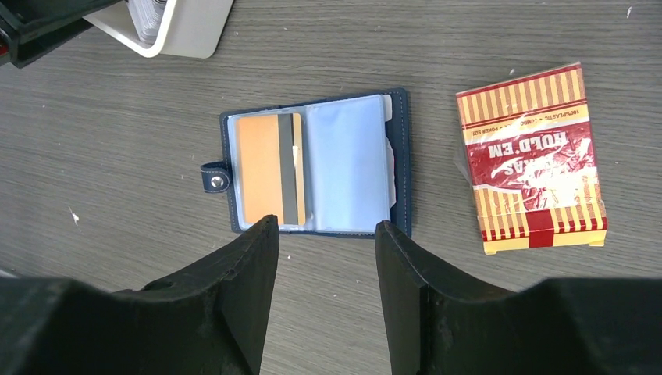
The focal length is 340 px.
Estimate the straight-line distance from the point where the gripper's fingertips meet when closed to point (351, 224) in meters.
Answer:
0.098

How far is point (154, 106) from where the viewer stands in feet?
1.034

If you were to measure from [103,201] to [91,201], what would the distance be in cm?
1.9

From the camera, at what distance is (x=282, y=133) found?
10.19 inches

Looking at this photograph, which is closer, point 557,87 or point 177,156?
point 557,87

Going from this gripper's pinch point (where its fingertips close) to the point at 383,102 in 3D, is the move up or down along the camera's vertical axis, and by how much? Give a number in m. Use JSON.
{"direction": "up", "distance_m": 0.074}

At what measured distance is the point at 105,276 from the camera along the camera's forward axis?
1.216 feet

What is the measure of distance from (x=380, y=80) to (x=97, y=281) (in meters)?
0.375

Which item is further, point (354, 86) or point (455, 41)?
point (354, 86)

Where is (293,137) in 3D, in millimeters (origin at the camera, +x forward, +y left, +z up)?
(256, 30, 39)

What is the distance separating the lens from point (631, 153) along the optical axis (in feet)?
0.643

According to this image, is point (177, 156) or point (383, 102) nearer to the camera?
point (383, 102)

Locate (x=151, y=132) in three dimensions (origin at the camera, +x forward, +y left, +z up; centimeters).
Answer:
(32.1, 17.4, 5.4)

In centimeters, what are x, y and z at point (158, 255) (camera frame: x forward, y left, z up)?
(33.8, 17.6, -6.7)

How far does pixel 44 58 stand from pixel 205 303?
44.1 centimetres

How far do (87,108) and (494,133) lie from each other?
383 mm

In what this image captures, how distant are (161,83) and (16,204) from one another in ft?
0.914

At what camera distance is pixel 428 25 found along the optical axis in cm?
22.5

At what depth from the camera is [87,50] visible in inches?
13.23

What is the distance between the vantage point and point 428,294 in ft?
0.228

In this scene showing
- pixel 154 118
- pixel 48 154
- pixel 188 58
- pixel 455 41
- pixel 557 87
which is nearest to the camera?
pixel 557 87

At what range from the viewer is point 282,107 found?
26.9 centimetres

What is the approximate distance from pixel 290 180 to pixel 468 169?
12.8 centimetres

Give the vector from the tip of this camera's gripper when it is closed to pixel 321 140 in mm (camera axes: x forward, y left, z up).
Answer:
(98, 5, 52)

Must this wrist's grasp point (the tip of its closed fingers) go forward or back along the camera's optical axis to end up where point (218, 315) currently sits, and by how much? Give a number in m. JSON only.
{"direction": "back", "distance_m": 0.078}

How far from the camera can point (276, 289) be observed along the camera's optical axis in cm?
29.4

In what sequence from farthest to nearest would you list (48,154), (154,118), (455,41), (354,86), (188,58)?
(48,154) → (154,118) → (188,58) → (354,86) → (455,41)
